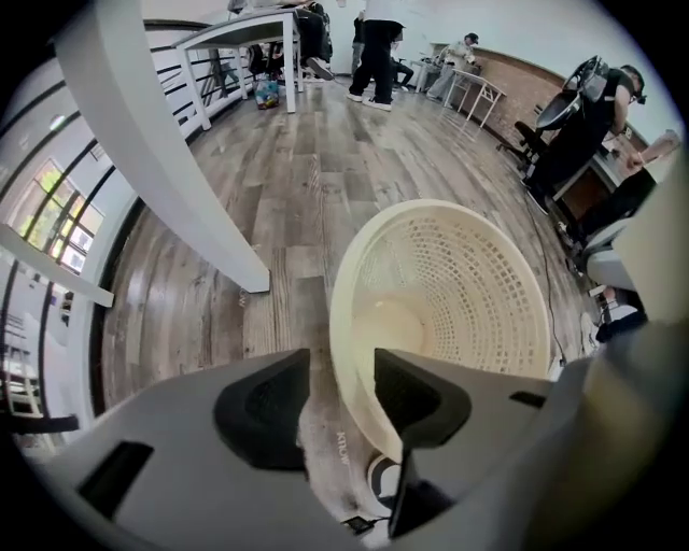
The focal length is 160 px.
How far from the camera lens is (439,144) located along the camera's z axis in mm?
842

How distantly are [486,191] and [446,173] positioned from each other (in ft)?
0.893

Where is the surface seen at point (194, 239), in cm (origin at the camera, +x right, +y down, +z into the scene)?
(-19.1, -4.3, 16.2)

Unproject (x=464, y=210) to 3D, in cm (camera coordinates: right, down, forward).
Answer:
(15.4, -8.0, 17.1)

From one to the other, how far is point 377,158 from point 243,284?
73.2 cm

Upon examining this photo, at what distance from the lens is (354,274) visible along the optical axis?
123 mm

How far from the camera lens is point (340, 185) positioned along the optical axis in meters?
0.534

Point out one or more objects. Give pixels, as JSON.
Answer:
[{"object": "basket", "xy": [451, 302]}, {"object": "slanted white post", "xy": [172, 160]}]

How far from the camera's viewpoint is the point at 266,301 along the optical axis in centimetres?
35.8

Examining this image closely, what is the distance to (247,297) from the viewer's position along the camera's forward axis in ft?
1.172

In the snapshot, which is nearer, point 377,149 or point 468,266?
point 468,266

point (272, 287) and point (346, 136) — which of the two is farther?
point (346, 136)

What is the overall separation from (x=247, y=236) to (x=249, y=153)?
0.526 meters

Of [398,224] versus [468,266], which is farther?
[468,266]

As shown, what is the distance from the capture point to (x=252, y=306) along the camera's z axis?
350 mm

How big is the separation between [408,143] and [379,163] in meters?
0.378

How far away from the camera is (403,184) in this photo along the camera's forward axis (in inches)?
22.59

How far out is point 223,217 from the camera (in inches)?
7.37
